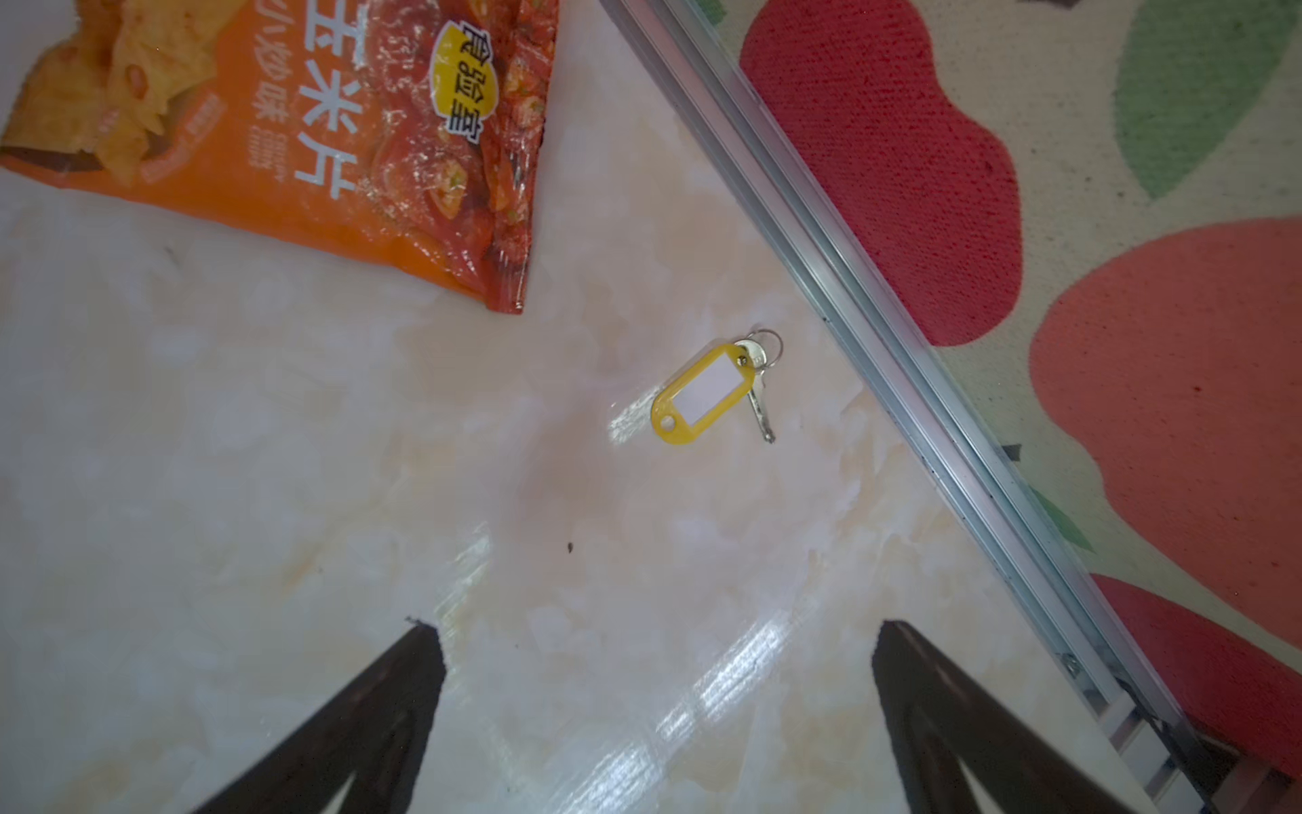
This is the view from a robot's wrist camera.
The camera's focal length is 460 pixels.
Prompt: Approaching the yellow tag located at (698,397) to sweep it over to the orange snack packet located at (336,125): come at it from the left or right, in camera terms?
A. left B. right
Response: B

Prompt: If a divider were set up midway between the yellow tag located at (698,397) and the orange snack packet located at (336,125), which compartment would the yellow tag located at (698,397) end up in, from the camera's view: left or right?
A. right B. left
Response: A

